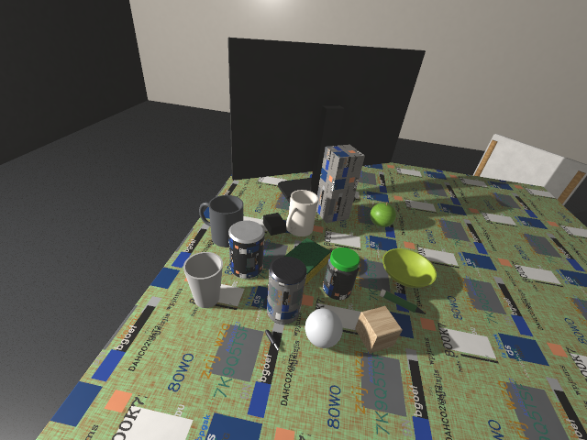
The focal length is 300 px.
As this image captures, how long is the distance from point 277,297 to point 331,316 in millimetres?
99

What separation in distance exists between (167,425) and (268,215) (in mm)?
498

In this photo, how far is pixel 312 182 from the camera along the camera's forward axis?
0.92 meters

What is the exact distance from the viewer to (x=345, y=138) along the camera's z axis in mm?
885

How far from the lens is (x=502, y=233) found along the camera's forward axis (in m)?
0.89

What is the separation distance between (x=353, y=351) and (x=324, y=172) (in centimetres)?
45.4

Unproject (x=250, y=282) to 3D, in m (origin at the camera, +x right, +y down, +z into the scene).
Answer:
(-0.092, 0.136, 0.638)

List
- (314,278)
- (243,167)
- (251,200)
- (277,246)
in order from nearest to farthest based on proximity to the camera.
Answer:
(314,278) < (277,246) < (243,167) < (251,200)

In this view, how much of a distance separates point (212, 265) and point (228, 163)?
2.37 meters

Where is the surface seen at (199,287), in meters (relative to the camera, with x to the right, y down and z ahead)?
(-0.168, 0.121, 0.529)

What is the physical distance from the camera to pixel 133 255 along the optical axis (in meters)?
1.75

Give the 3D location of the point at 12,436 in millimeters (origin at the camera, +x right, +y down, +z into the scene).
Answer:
(-969, 747, 1017)

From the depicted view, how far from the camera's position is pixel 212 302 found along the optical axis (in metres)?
0.57

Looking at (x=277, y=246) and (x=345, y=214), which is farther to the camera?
(x=345, y=214)

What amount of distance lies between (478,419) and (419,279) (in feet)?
0.94

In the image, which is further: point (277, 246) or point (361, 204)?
point (361, 204)

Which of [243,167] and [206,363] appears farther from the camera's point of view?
[243,167]

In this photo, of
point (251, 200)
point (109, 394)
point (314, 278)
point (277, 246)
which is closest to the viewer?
point (109, 394)

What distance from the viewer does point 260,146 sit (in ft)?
2.59

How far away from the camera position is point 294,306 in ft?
1.76

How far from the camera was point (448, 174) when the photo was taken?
3.896 ft

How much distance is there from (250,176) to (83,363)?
112.1cm

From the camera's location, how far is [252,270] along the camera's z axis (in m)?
0.63
